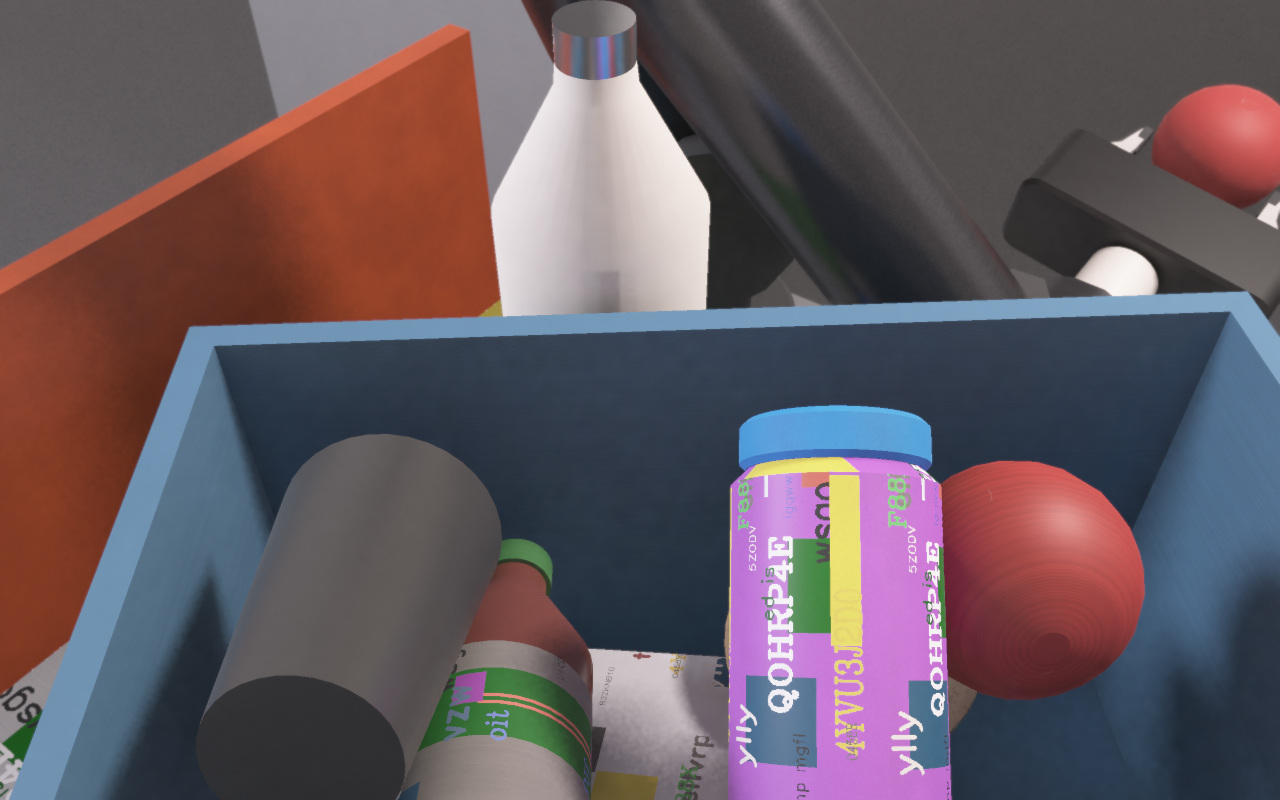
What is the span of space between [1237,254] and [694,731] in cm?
43.7

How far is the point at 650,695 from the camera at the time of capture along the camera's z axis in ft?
1.423

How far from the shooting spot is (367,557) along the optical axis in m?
0.323

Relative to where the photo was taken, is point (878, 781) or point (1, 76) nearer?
point (878, 781)

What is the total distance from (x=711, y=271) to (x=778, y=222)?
95 millimetres

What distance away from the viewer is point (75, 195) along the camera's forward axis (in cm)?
252.3

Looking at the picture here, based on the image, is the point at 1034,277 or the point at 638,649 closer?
the point at 638,649

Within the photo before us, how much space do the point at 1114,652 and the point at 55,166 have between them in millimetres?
2781

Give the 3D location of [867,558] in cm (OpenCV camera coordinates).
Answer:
(6.3, 4.4, 31.3)

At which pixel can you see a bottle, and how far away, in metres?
(512, 698), 0.366 metres

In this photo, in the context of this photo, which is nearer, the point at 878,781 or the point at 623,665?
the point at 878,781

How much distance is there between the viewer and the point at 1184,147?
2.293 feet

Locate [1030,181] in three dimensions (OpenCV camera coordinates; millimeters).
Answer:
(232, -130, 672)

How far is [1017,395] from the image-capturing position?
0.449 metres

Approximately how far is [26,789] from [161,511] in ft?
0.316

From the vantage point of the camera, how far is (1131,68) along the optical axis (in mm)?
2916

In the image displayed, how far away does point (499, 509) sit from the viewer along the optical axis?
482 millimetres

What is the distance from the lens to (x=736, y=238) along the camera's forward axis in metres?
0.625
